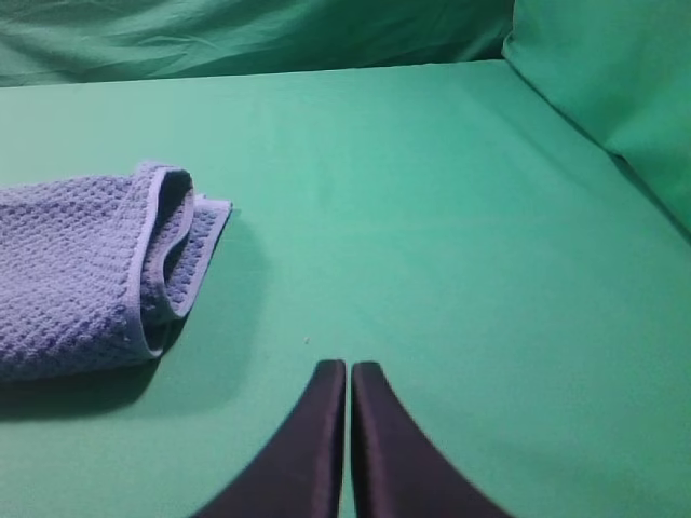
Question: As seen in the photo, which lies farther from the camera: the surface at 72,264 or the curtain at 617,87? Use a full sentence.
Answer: Comparing the curtain at 617,87 and the surface at 72,264, the more distant object is the curtain at 617,87.

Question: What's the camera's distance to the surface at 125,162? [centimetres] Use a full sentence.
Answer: Looking through the camera, the surface at 125,162 is about 49.6 cm away.

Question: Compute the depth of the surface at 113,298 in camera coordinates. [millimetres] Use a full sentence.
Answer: Along the camera's viewing axis, the surface at 113,298 is 280 mm out.

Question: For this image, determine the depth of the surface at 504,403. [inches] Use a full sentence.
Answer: Along the camera's viewing axis, the surface at 504,403 is 10.5 in out.

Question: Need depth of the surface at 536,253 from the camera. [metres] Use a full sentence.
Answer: The distance from the camera to the surface at 536,253 is 0.356 m.

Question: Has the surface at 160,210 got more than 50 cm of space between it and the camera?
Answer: No.

